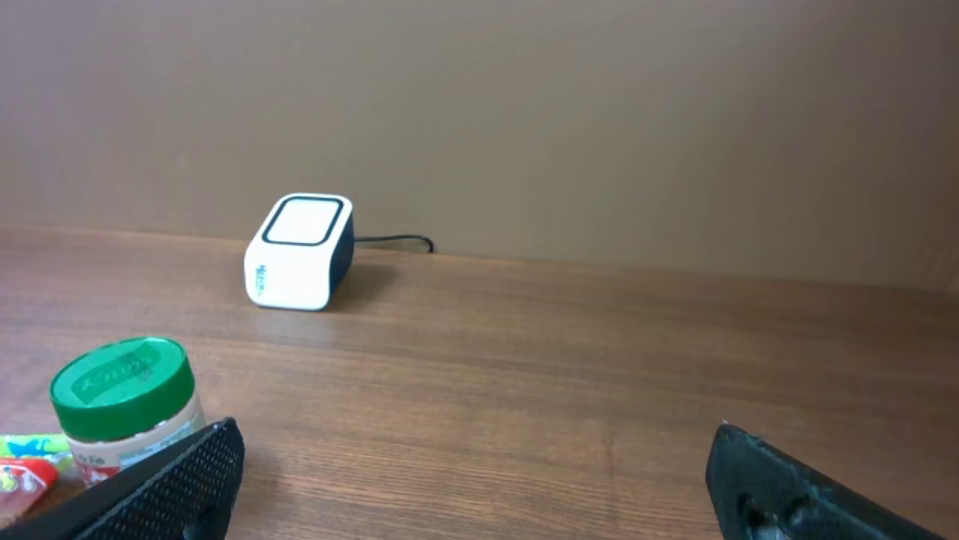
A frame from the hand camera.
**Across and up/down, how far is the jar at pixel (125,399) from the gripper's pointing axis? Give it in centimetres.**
18.3 cm left and 9.5 cm down

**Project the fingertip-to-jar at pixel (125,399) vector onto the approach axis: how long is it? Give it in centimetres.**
roughly 12.6 cm

